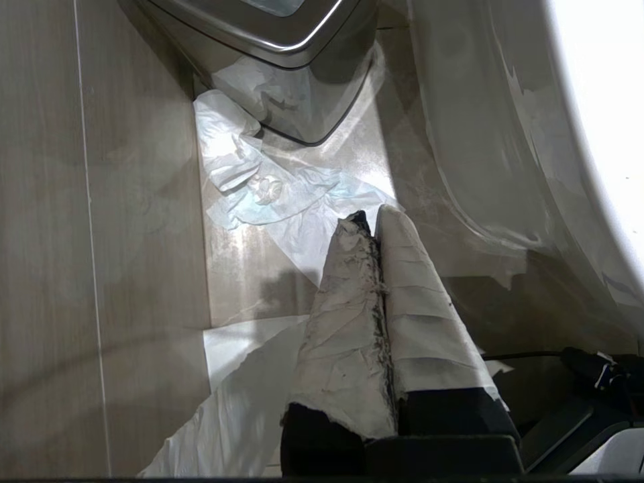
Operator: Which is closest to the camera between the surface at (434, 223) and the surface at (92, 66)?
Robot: Looking at the surface at (434, 223) and the surface at (92, 66), the camera sits closer to the surface at (92, 66).
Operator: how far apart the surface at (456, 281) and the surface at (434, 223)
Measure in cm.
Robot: The segment joining the surface at (456, 281) and the surface at (434, 223) has a length of 10 cm.
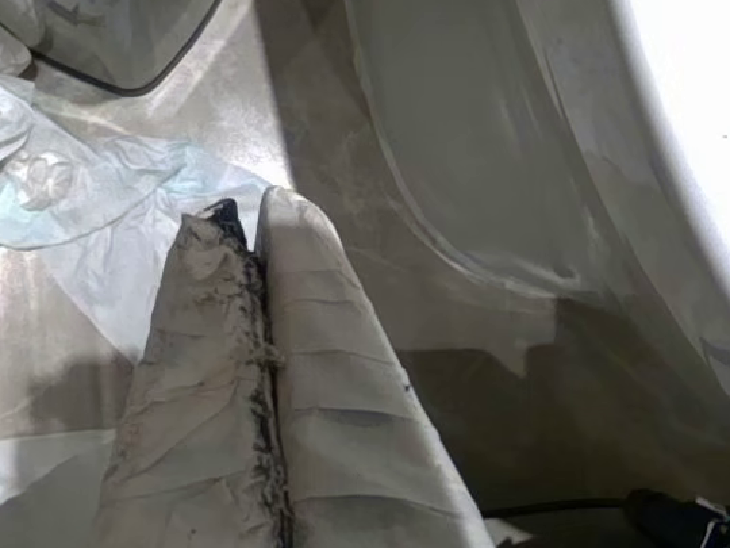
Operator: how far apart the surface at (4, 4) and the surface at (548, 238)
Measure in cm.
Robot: The segment joining the surface at (4, 4) and the surface at (548, 238) has a length of 44 cm.
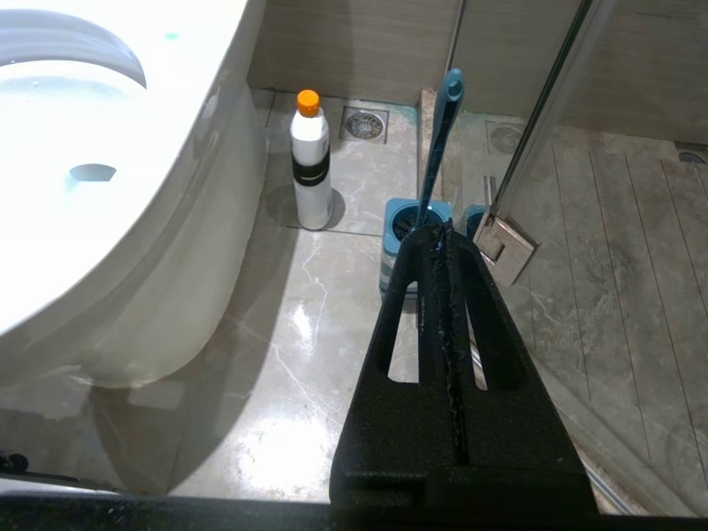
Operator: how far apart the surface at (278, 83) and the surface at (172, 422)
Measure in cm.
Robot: The segment joining the surface at (278, 83) and the surface at (172, 422) has a length of 74 cm.
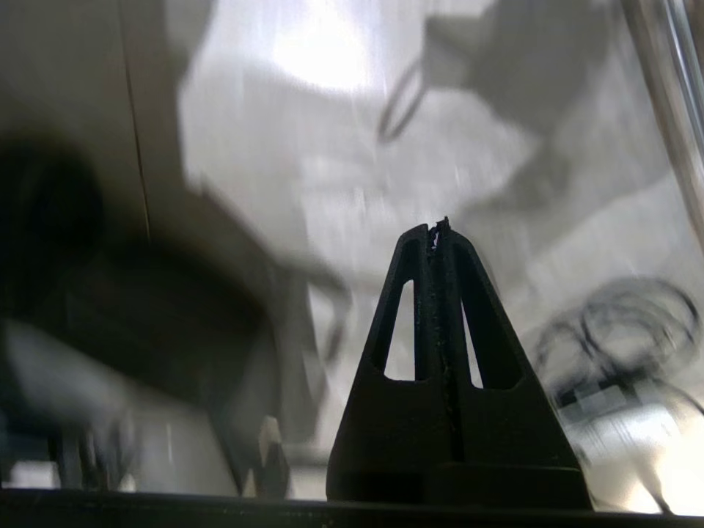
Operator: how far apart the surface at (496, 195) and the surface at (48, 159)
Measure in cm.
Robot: The segment joining the surface at (496, 195) and the surface at (48, 159) has a length of 46 cm.
